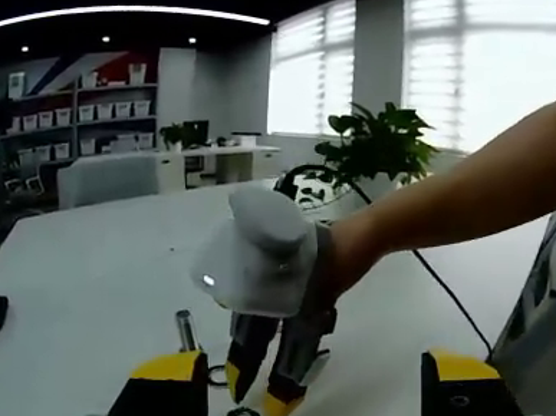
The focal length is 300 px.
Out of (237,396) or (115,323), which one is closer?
(237,396)

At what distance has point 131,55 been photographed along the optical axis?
371.6 centimetres

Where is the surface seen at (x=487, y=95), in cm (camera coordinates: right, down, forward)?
(153.5, -87.6, 175.2)

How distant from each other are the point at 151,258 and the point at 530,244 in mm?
1050

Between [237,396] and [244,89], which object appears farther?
[244,89]

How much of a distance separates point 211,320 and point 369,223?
0.921ft

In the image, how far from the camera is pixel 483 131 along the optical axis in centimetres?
183.4

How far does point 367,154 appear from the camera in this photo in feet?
2.720

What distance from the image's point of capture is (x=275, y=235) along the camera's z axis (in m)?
0.159

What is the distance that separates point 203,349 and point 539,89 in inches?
93.31

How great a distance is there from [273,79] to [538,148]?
167.28 inches

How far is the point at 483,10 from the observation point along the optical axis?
159.0 cm

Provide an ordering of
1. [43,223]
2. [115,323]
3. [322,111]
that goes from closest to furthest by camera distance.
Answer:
[115,323] → [43,223] → [322,111]

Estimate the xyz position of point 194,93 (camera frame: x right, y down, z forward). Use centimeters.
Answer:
(-133.8, -181.1, 444.8)

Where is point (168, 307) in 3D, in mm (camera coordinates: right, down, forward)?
(-169, 149, 424)

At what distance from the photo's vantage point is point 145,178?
3.749 feet

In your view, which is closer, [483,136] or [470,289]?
[470,289]

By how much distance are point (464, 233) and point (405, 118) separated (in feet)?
2.259

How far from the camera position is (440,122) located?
2143 mm

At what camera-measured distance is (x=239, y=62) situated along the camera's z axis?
4.545 metres

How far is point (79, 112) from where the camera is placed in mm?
3370

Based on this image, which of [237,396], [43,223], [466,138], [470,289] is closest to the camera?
[237,396]

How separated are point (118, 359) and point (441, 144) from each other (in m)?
2.496
